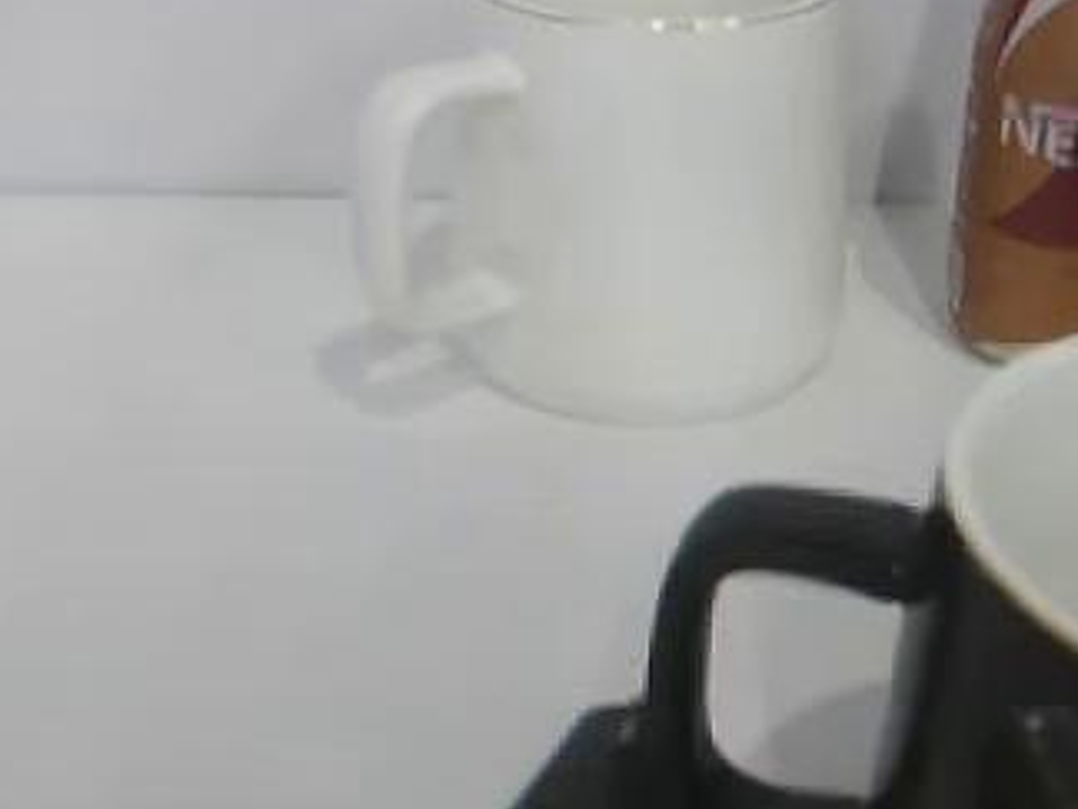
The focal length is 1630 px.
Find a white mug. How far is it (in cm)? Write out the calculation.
Pixel: (633, 171)
Edges: (354, 173), (846, 173)
Size in the image = 846 - 354 = 492 px
Actual size ≈ 10.6 cm
Depth = focal length · actual size / size in the image = 1630 · 10.6 / 492 = 35.1 cm
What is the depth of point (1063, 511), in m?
0.210
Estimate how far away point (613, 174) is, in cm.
32.7
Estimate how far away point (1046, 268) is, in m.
0.364
